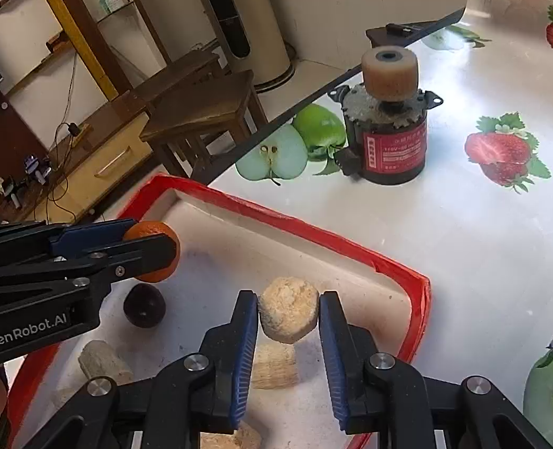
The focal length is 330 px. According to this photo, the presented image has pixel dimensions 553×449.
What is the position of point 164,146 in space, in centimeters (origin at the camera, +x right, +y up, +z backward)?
(-38.1, 26.3, -103.6)

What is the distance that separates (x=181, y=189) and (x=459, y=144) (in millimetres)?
218

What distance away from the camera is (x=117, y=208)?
5.193ft

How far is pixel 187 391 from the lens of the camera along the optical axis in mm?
69

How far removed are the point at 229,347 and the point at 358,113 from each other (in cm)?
16.2

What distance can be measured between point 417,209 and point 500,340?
0.335ft

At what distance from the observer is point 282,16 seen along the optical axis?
1.738 m

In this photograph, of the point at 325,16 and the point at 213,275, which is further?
the point at 325,16

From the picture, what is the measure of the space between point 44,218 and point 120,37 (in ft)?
3.587

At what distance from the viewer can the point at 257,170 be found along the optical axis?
25.1 centimetres

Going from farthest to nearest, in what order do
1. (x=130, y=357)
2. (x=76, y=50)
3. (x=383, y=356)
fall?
(x=76, y=50) > (x=130, y=357) > (x=383, y=356)

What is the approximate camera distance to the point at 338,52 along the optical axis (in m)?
1.664

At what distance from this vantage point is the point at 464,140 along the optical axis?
22.4cm

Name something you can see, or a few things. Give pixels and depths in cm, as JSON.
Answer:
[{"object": "pale beige cut chunk", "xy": [288, 316], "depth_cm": 11.6}, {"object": "fruit-print cloth", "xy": [541, 233], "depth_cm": 16.0}]

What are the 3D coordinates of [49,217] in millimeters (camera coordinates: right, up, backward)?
(-1173, 28, -1381)

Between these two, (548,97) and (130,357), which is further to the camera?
(548,97)

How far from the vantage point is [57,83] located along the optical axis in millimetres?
1427

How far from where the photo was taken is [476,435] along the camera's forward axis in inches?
1.95
